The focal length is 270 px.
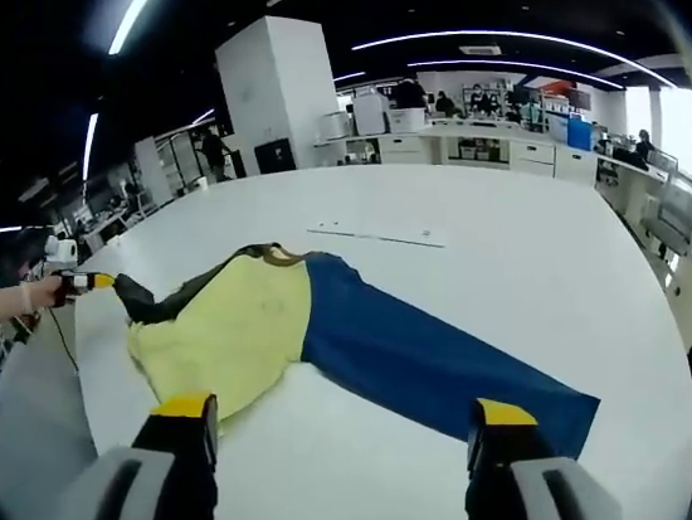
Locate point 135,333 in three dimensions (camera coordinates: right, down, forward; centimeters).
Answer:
(-31.3, 10.3, 29.2)

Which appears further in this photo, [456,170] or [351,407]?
[456,170]

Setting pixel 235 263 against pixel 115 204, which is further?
pixel 115 204

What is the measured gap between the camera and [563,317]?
0.752 feet

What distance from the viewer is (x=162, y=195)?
15.917 ft

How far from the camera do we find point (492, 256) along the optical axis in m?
0.358

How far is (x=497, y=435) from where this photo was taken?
0.063m

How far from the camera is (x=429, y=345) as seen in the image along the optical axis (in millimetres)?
247

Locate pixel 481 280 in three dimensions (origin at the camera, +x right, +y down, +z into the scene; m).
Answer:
(0.178, 0.024, 0.317)

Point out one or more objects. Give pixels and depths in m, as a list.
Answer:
- garment (238,325): 0.318 m
- white pillar (282,92): 2.382 m

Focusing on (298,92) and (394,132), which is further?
(298,92)

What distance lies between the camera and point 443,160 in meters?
2.706

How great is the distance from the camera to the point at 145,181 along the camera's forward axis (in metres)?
4.462

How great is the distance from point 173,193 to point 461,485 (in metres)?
6.628

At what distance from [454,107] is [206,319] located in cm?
596.9

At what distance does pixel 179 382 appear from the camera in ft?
0.793

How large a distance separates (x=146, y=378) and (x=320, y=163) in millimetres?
2989

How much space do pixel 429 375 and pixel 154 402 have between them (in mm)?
321
